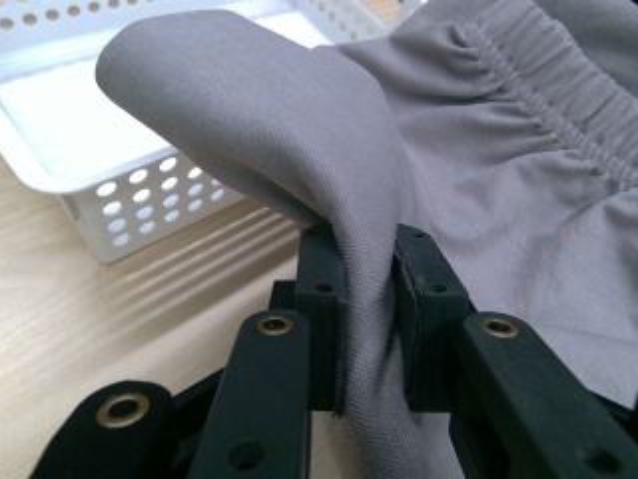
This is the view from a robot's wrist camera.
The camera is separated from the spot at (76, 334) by 22.5 cm.
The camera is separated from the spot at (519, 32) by 17.6 cm.
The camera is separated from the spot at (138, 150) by 29.3 cm.
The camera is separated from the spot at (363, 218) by 9.6 cm.
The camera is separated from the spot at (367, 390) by 8.2 cm.
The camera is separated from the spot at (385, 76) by 19.4 cm.
